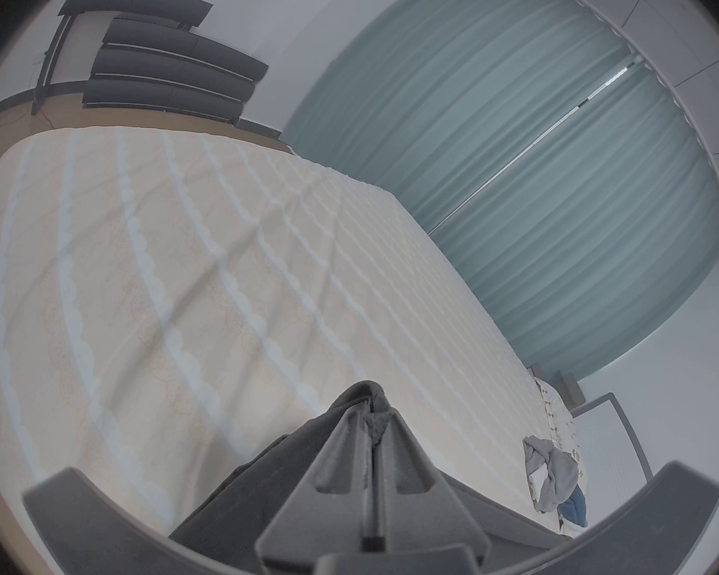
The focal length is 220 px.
Tell me the distance from the viewpoint to the spot at (x=469, y=406). (in inches) Number only. 14.8
Tell me the distance from the viewpoint to the spot at (x=279, y=242). (in inches) Number only. 12.0
Tell me the distance from the viewpoint to the spot at (x=451, y=176). (in inches) Number only. 53.4
